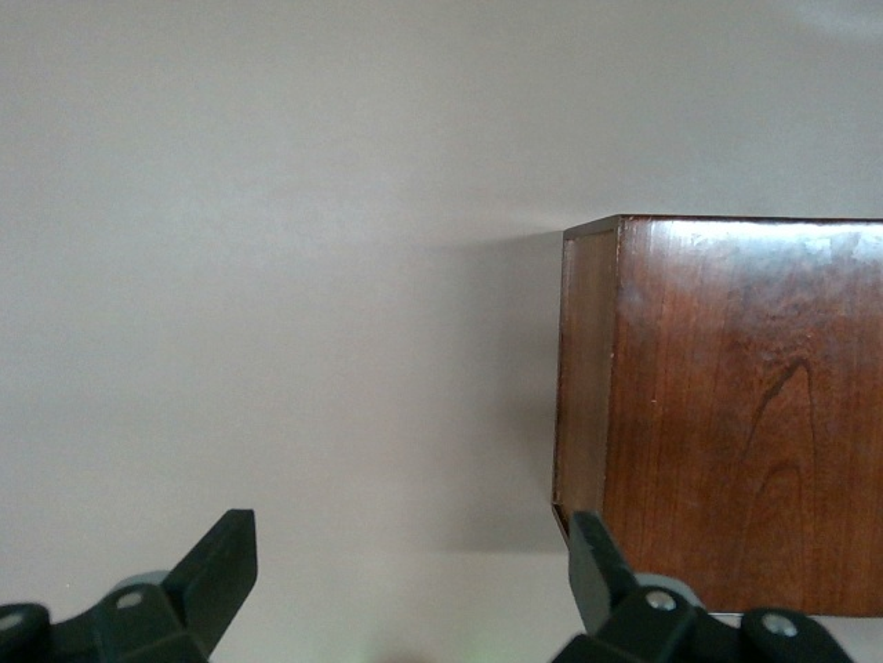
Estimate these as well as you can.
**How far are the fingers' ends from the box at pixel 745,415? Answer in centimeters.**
I'd put it at 38.2 centimetres.

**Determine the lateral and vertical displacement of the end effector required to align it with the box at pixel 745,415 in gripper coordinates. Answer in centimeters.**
It's 26.0 centimetres right and 2.7 centimetres down in the gripper's frame.

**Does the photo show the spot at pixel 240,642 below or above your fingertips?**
In the photo, the spot at pixel 240,642 is below the fingertips.

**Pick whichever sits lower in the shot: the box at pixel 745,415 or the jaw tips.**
In the shot, the jaw tips appear lower than the box at pixel 745,415.

